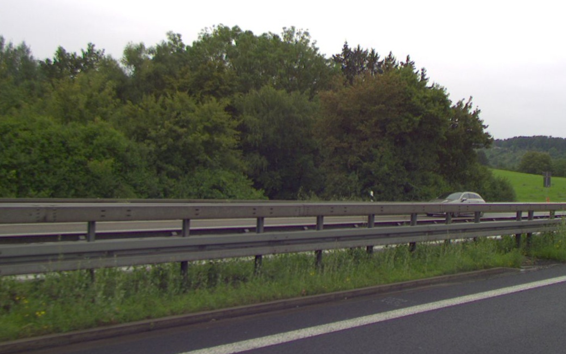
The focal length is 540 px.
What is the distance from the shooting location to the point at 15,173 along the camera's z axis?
21739mm

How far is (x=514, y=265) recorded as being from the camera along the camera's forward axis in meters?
11.4

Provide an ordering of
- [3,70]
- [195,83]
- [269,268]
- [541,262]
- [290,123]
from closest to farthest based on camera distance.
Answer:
[269,268], [541,262], [195,83], [290,123], [3,70]

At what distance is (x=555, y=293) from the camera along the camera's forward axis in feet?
27.1

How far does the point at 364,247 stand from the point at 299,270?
82.7 inches

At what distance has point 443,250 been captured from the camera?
10466mm

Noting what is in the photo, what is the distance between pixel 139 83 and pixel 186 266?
138ft

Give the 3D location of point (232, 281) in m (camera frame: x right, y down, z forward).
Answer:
(-0.71, 1.41, 7.57)

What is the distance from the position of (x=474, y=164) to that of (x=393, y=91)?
37.6 feet

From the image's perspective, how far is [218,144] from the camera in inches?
1148

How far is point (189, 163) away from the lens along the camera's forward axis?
2832cm

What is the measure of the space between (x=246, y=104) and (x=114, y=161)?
21338 millimetres

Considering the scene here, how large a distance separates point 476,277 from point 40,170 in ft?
59.9

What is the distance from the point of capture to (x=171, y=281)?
24.1 feet

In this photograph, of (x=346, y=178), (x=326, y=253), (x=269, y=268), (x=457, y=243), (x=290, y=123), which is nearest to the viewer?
(x=269, y=268)

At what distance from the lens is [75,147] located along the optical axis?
23140 millimetres

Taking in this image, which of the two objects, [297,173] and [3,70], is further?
[3,70]

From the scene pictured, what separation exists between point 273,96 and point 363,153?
10445 mm

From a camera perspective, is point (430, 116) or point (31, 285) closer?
point (31, 285)

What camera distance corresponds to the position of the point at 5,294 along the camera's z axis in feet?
22.1

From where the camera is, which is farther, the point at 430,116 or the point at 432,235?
the point at 430,116

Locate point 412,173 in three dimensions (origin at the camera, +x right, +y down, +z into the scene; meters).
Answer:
(9.25, -0.18, 38.47)

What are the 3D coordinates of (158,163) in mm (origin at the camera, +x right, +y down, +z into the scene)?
(-6159, -633, 27009)
